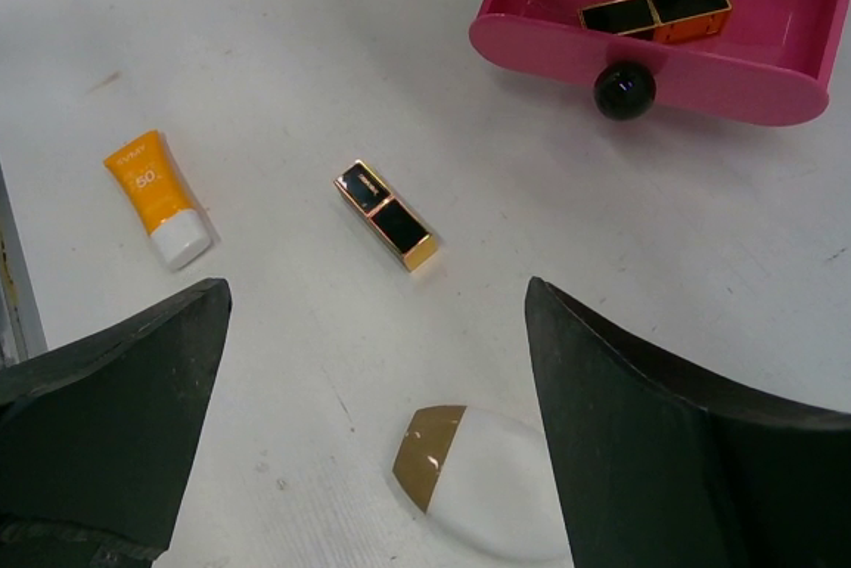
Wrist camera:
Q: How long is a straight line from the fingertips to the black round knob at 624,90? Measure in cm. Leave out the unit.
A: 20.1
